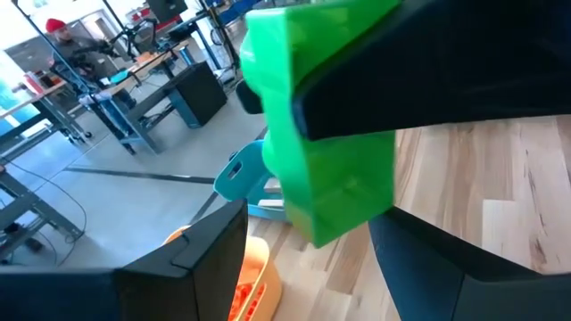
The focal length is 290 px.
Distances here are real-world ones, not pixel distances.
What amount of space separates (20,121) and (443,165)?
4.69 m

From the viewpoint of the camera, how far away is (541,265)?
30.5 cm

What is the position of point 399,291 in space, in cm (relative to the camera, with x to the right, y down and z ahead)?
(3.3, 3.8, 8.5)

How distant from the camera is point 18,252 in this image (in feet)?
8.83

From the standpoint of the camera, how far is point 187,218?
6.985ft

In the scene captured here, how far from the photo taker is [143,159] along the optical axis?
3324 mm

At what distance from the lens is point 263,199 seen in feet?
1.90

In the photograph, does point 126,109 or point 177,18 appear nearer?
point 126,109

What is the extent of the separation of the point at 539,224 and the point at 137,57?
3.57 metres

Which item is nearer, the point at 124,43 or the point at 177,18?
the point at 124,43

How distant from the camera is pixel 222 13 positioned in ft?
12.56

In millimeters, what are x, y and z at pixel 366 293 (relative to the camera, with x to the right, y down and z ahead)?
(98, 163, 358)

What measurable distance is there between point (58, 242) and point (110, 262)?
0.94 m

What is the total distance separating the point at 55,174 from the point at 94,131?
0.72 meters

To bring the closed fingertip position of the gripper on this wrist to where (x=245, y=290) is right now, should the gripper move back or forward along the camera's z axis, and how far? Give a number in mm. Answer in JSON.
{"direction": "forward", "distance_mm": 302}

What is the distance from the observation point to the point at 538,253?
31.5 cm

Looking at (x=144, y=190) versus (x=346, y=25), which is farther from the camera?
(x=144, y=190)

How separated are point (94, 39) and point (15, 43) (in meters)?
1.14

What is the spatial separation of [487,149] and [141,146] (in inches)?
150.89

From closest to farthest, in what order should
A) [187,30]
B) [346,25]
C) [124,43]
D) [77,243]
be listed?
1. [346,25]
2. [77,243]
3. [124,43]
4. [187,30]

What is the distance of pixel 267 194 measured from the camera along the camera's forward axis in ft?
1.93

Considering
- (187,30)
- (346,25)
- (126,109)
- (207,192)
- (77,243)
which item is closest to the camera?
(346,25)

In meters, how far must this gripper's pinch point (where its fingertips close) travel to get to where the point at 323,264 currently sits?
0.34

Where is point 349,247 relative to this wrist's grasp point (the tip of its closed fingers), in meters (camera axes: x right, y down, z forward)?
(0.080, 0.104, 0.311)

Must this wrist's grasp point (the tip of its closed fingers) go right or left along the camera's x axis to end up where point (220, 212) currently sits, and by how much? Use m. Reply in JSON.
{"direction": "left", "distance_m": 0.031}

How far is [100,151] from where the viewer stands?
399.9 centimetres

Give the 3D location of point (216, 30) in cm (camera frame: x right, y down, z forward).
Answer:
(-95.1, -176.6, 383.3)
